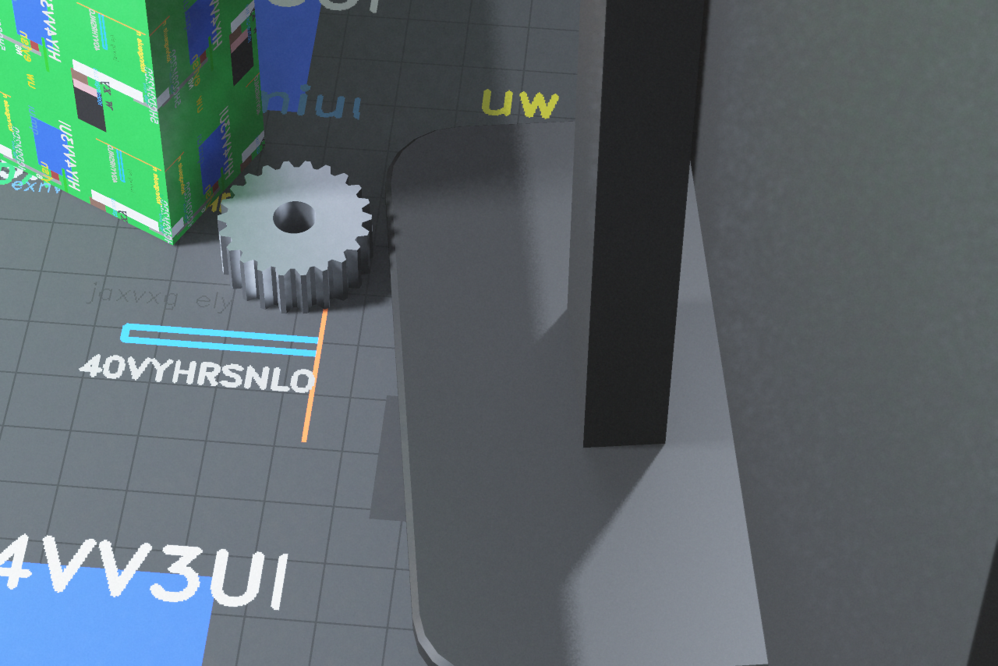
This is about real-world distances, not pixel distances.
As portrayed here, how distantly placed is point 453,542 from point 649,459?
66 millimetres

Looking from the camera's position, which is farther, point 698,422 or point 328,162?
point 328,162

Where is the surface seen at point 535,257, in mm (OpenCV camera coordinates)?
(12, -24, 932)

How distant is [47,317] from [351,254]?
0.10 m

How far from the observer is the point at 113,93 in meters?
0.91

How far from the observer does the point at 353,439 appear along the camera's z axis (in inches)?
35.34

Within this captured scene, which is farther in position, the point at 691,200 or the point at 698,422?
the point at 691,200

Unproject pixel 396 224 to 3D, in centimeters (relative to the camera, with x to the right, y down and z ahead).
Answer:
(-3.3, -3.5, 94.1)

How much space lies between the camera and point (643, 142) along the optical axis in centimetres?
78.2

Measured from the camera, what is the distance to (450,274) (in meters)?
0.93

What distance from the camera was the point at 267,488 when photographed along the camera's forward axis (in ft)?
2.90

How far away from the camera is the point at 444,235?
0.94 metres

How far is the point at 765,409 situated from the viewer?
68.1 cm

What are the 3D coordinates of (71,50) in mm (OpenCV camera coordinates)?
(-132, -87, 902)

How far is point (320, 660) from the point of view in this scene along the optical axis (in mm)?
846

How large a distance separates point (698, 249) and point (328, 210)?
11.9 centimetres

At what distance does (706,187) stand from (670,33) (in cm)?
4.4

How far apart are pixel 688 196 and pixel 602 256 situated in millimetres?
139

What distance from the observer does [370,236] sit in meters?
0.94

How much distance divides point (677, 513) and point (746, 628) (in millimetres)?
44
